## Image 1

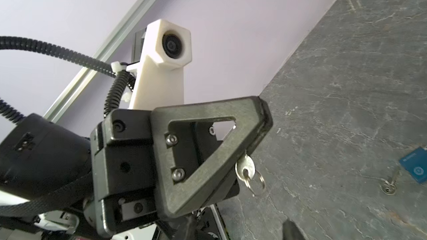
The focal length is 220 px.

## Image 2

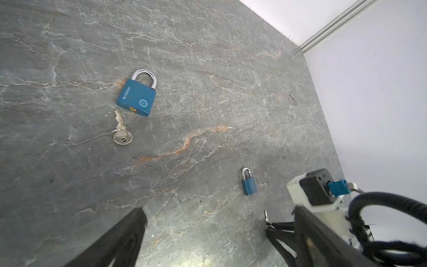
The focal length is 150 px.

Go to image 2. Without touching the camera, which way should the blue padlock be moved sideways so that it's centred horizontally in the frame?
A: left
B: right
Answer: B
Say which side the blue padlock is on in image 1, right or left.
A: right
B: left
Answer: A
